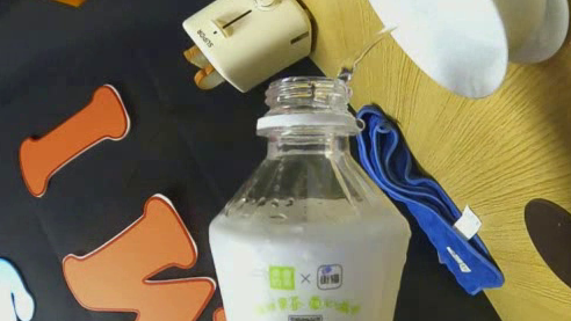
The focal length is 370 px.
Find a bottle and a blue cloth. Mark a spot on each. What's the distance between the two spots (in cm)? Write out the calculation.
Bottle: at (310, 231), depth ≈ 8.5 cm
Blue cloth: at (382, 150), depth ≈ 43.7 cm
Offset in the image plane ≈ 13.0 cm
Depth offset = 43.7 - 8.5 = 35.2 cm
Distance = sqrt(offset in the image plane^2 + depth offset^2) = sqrt(13.0^2 + 35.2^2) = 37.5 cm
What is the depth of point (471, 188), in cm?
33.0
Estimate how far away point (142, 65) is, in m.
0.589
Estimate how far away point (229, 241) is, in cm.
9.0
